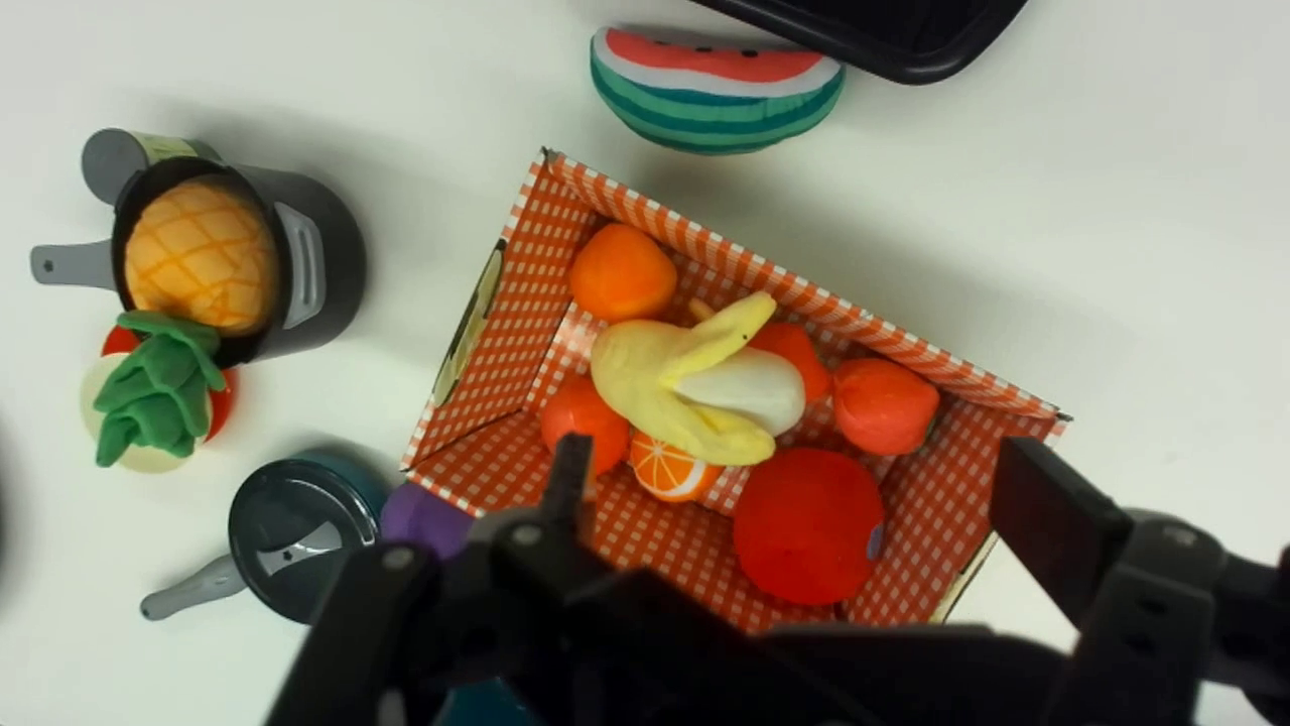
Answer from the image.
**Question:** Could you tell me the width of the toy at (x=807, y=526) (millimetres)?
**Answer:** about 79 millimetres

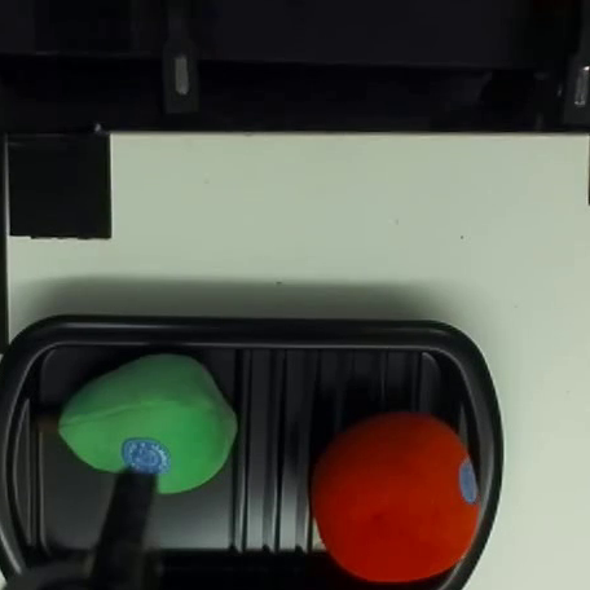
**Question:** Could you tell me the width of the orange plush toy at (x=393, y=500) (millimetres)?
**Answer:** about 75 millimetres

